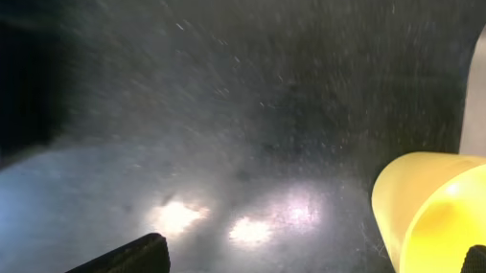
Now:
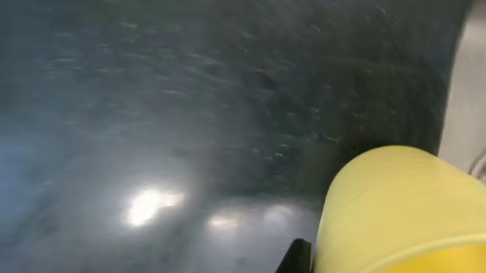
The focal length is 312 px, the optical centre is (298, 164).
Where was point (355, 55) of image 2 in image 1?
[394, 72]
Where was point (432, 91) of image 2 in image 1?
[453, 97]
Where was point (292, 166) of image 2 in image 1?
[350, 155]
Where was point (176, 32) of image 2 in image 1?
[269, 62]
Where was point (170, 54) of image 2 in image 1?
[264, 78]
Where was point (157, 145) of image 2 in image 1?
[254, 142]
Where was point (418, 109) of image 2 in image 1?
[443, 111]
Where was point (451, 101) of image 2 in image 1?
[468, 103]
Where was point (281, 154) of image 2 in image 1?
[341, 147]
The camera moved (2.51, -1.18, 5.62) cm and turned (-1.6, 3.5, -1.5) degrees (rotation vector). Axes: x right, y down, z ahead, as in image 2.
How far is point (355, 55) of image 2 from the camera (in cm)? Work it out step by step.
Same point in image 1: (394, 72)
Lens distortion: small
Corrected for the turn = (394, 72) rotated by (1.6, -3.5, 1.5) degrees = (377, 66)
Parallax in x = 377 − 355 = 22 px
Pixels from centre = 377 − 298 = 79 px
Depth = (focal length × move right − pixels from centre × move ahead) / parallax = (312 × 2.51 − 79 × 5.62) / 22 = (783.12 − 443.98) / 22 = 339.14 / 22 = 15.4 cm
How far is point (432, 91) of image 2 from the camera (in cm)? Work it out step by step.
Same point in image 1: (453, 97)
Lens distortion: small
Corrected for the turn = (453, 97) rotated by (1.6, -3.5, 1.5) degrees = (433, 94)
Parallax in y = 94 − 91 = 3 px, too small to triangulate
Estimated depth ≈ 15.7 cm
